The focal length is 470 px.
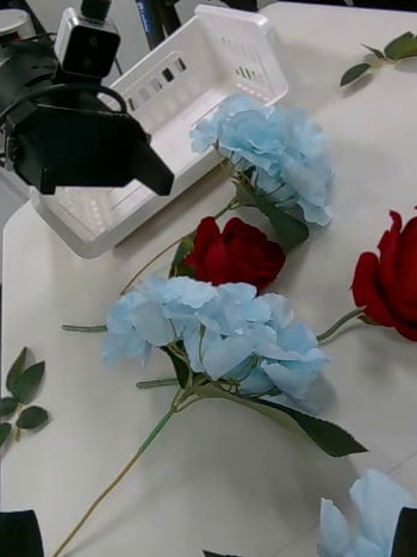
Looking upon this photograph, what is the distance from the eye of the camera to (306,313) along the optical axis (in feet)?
1.320

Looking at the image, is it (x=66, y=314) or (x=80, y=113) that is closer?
(x=80, y=113)

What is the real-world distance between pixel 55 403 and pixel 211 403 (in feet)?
0.685

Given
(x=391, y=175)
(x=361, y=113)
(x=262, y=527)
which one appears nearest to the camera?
(x=262, y=527)

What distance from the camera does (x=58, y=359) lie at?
56.1cm

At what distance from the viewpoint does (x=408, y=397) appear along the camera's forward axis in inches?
12.18

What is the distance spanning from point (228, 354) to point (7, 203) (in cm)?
231.0

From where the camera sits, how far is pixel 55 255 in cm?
75.3

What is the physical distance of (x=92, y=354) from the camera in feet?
1.743

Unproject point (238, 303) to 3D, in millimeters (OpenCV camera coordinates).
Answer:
(22, 18, 339)

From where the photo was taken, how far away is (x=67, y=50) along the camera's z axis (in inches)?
14.93

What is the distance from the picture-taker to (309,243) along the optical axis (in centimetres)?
45.6

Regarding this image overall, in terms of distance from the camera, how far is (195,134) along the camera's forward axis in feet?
1.585

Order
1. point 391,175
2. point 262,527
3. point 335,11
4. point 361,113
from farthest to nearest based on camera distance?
point 335,11 → point 361,113 → point 391,175 → point 262,527

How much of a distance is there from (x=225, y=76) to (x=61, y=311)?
0.462 metres

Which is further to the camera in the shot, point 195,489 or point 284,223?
point 284,223

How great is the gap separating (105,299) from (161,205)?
142 mm

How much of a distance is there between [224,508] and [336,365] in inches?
5.23

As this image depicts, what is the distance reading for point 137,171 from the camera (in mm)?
412

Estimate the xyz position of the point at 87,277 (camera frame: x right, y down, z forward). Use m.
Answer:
(-0.168, -0.001, 0.652)

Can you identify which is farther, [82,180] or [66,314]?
[66,314]

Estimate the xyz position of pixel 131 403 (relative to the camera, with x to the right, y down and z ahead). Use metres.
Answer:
(-0.074, 0.120, 0.445)

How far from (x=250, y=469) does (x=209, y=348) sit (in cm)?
10.5
